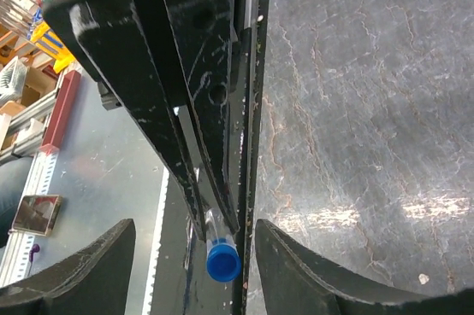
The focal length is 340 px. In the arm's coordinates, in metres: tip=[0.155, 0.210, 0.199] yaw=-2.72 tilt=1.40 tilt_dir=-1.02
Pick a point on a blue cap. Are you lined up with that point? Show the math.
Blue cap: at (223, 265)
Where the gripper would land if lowered vertically: (207, 237)
Error right in the image ≈ 0.018 m
Error up in the image ≈ -0.019 m
Image right, in the arm's axes = (cos(yaw), sin(yaw)) = (cos(-2.72), sin(-2.72)) = (-0.912, -0.409)
Image up, in the arm's axes = (-sin(yaw), cos(yaw)) = (0.409, -0.912)
Move = error right * image right + error up * image up = 0.018 * (-0.912, -0.409) + (-0.019) * (0.409, -0.912) = (-0.024, 0.010) m
New position = tip + move = (0.155, 0.210) + (-0.024, 0.010) = (0.131, 0.220) m
Length of the move = sqrt((-0.024)^2 + 0.010^2) = 0.026 m
Lined up (within 0.02 m)? 0.026 >= 0.02, so no
